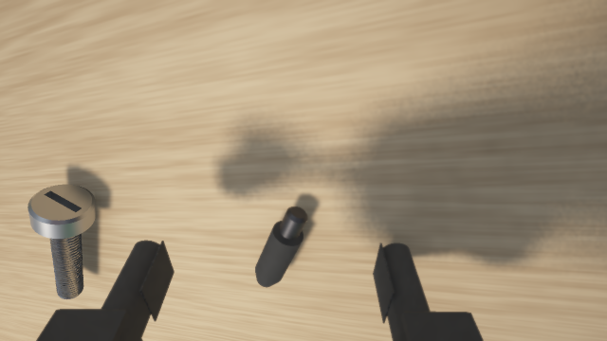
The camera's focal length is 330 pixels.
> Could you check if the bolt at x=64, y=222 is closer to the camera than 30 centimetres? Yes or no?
Yes
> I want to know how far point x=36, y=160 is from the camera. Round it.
~20 centimetres
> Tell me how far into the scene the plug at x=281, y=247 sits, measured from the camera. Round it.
~15 centimetres
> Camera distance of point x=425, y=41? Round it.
~10 centimetres
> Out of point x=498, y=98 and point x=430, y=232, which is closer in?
Point x=498, y=98
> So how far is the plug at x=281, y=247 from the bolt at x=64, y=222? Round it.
~12 centimetres
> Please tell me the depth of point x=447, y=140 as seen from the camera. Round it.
~12 centimetres
